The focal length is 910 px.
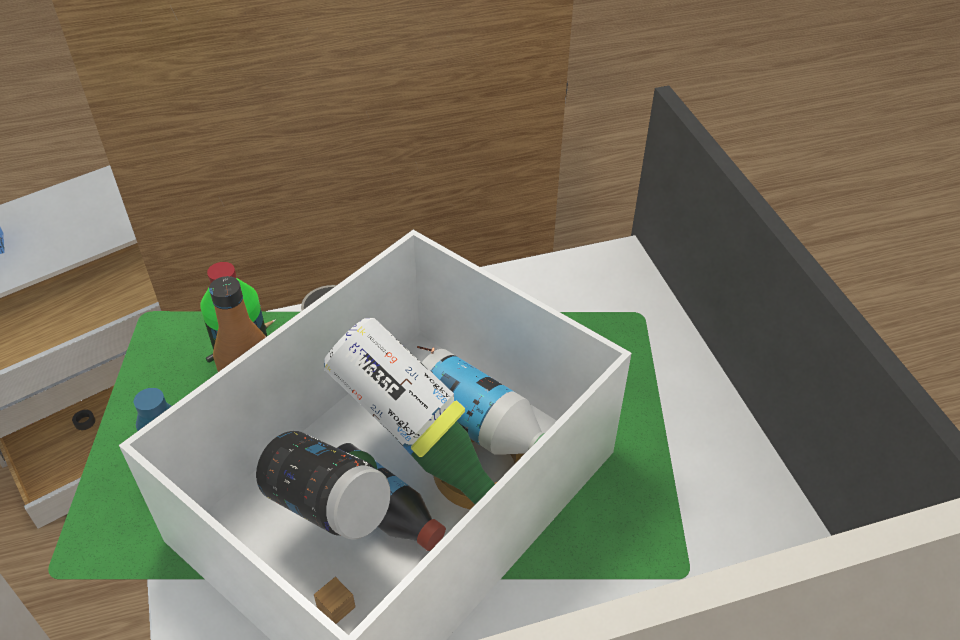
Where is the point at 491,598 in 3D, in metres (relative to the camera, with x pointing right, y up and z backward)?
(0.012, -0.281, -0.917)

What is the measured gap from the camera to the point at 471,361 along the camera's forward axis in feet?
3.674

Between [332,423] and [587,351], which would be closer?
[587,351]

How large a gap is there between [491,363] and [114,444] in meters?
0.447

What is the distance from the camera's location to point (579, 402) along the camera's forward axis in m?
0.874

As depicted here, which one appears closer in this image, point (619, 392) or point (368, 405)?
point (368, 405)

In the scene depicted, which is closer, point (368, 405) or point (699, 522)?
point (368, 405)

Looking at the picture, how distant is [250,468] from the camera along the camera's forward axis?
3.310 ft

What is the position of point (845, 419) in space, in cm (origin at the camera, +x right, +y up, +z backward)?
(36.1, -9.8, -89.7)

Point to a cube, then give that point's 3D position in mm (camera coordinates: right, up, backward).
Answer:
[334,600], at (-141, -272, -881)

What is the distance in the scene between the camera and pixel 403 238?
3.416 ft

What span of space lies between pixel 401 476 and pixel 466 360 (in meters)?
0.182

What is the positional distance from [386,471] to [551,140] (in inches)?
31.59

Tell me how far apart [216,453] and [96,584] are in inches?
47.34

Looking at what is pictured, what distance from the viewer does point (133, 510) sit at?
98.5 centimetres

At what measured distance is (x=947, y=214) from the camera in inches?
110.61

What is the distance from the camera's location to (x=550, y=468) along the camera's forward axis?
0.889 metres

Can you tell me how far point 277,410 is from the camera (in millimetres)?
997
